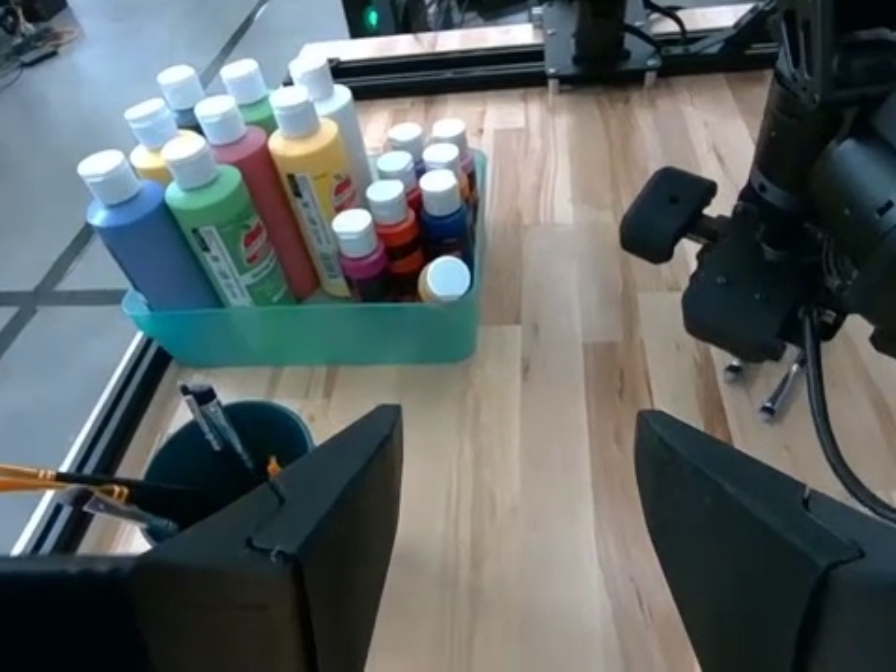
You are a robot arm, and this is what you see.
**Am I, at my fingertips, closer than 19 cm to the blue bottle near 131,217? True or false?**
false

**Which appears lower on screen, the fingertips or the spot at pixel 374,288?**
the fingertips

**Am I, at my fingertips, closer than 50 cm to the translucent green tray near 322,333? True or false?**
true

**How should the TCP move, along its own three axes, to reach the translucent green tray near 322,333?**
left by 11.4 cm, down by 8.4 cm, forward by 30.2 cm

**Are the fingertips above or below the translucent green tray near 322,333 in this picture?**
below

